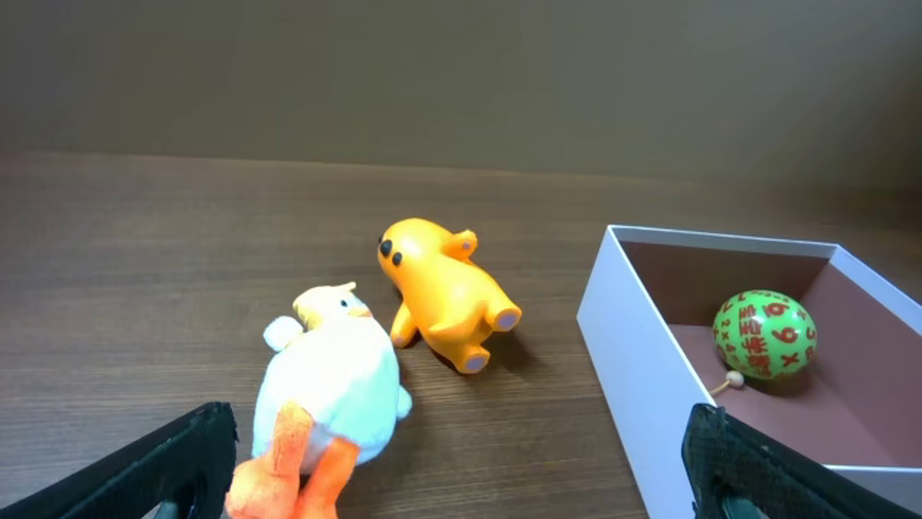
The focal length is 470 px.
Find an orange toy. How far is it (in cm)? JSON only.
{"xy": [455, 307], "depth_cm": 30.6}
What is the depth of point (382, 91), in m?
0.555
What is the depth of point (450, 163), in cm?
62.1
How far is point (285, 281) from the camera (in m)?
0.392
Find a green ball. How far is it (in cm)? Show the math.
Pixel: (764, 330)
Endpoints: (764, 290), (764, 378)
Apparent size = 378 - 290 = 88 px
Actual size ~ 6.3 cm
Distance from the camera = focal length * actual size / apparent size = 470 * 6.3 / 88 = 33.6 cm
